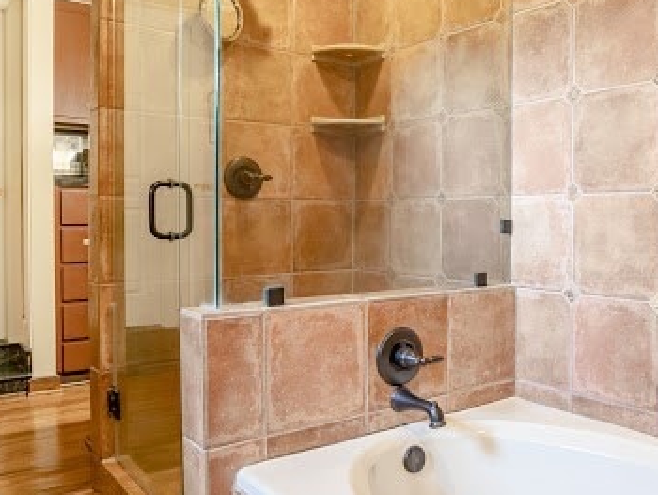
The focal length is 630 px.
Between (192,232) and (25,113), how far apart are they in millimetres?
2550

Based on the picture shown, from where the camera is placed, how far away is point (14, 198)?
13.2 ft

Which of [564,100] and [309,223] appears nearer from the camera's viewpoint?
[564,100]

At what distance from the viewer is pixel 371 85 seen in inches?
99.9

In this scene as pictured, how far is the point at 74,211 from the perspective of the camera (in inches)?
155

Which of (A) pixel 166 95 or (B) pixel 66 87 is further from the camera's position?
(B) pixel 66 87

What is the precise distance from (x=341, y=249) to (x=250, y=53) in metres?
0.81

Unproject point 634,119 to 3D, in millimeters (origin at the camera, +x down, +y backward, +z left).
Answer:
(-336, -1585, -805)

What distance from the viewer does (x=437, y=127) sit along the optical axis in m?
2.30

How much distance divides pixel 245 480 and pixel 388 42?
5.71 feet

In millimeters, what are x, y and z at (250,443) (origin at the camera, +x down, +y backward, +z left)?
(455, -1499, 177)

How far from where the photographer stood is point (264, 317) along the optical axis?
1.51 metres

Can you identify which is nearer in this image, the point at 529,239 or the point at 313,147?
the point at 529,239

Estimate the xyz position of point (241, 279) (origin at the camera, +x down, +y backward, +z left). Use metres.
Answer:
(0.08, -1.69, 0.23)

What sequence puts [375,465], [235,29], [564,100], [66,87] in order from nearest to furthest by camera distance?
[375,465] → [564,100] → [235,29] → [66,87]

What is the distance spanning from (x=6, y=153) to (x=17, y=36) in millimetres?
719

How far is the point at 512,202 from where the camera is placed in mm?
1955

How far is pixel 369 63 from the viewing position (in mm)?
2535

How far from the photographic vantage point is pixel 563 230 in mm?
1797

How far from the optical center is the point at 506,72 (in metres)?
1.98

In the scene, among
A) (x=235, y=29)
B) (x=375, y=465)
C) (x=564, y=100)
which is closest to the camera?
(x=375, y=465)

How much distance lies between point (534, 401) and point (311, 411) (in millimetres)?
752

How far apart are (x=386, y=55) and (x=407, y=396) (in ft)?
4.69
